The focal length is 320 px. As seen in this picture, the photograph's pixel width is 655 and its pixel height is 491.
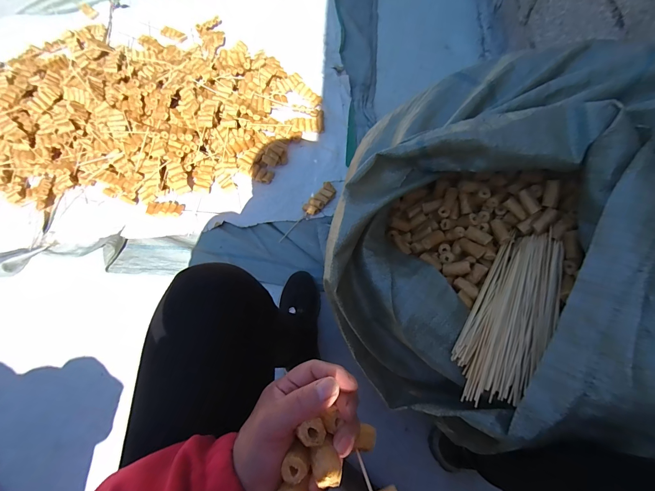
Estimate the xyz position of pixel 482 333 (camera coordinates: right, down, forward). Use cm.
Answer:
(21.6, 12.3, 44.1)

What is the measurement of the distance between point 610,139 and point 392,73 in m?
0.86

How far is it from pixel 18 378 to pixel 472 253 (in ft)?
3.44

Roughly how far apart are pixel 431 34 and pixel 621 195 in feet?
3.58

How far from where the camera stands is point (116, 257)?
867 mm

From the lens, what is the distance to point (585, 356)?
1.131 ft

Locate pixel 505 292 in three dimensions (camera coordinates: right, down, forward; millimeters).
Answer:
(259, 69, 460)

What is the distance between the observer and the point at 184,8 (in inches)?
50.44

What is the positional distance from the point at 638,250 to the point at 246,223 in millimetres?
765

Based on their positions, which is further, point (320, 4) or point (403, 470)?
point (320, 4)

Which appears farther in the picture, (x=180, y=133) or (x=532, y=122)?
(x=180, y=133)

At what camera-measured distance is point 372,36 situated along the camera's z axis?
1160 millimetres

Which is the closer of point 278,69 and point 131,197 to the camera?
point 131,197

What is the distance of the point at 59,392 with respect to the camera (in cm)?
72.7

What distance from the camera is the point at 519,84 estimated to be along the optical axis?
491 millimetres

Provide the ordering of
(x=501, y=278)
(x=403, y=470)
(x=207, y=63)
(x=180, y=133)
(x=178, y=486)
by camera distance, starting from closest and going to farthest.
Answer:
(x=178, y=486)
(x=501, y=278)
(x=403, y=470)
(x=180, y=133)
(x=207, y=63)

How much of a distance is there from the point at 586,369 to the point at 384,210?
314mm

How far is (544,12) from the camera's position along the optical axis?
812mm

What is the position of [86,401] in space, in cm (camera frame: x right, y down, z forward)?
(-54.6, 35.4, 71.7)

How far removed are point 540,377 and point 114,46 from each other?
1.57 meters

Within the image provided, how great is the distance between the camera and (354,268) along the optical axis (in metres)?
0.52

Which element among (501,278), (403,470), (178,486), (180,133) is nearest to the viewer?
(178,486)

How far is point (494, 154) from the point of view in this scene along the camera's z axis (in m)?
0.41
